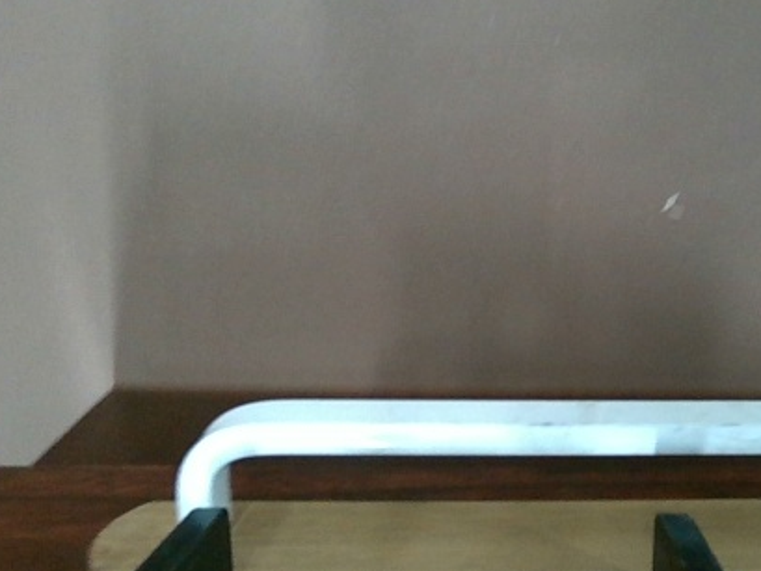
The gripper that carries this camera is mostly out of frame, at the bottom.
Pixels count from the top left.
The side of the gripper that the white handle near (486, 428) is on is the right.
